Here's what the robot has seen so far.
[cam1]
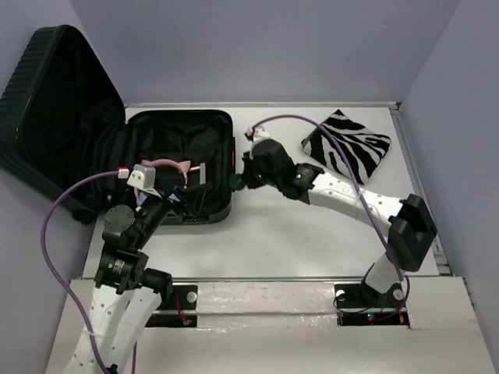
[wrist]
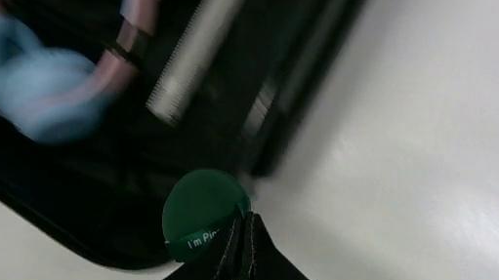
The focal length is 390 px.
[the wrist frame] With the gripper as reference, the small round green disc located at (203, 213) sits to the left.
